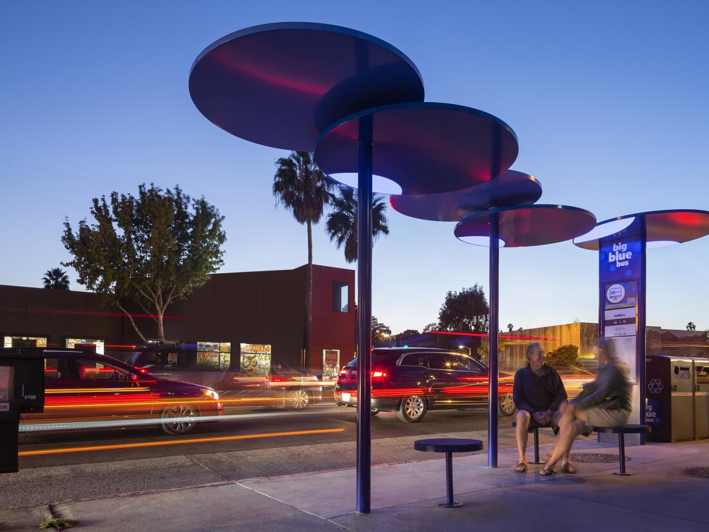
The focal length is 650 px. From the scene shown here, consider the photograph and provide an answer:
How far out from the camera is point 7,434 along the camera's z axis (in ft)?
16.9

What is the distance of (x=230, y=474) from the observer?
8388 millimetres

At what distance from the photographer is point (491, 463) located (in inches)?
328

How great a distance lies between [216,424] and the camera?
13.3 meters

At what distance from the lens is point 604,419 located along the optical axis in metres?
7.65

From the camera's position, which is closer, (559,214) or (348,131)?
(348,131)

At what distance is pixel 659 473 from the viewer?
7.87m

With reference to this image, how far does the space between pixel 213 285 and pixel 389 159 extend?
29.7 m

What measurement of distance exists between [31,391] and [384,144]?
3878 millimetres

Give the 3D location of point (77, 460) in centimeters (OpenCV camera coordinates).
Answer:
(-400, 280, 934)

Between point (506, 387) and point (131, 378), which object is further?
point (506, 387)

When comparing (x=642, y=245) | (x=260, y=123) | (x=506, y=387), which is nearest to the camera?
(x=260, y=123)

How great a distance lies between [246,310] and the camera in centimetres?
3453

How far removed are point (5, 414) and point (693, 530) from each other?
18.4ft

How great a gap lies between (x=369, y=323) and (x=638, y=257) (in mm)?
6243

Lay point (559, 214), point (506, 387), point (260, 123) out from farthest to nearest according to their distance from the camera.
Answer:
point (506, 387), point (559, 214), point (260, 123)

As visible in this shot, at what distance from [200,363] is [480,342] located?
190 ft

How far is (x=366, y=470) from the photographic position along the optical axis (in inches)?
234

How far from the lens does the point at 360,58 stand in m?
5.52

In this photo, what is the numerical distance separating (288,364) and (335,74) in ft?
91.8

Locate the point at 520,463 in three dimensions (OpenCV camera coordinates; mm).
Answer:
(2036, 2428, 8002)

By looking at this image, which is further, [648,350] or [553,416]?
[648,350]

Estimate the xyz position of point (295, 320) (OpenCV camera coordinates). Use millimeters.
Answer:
(-3023, 2774, 33106)
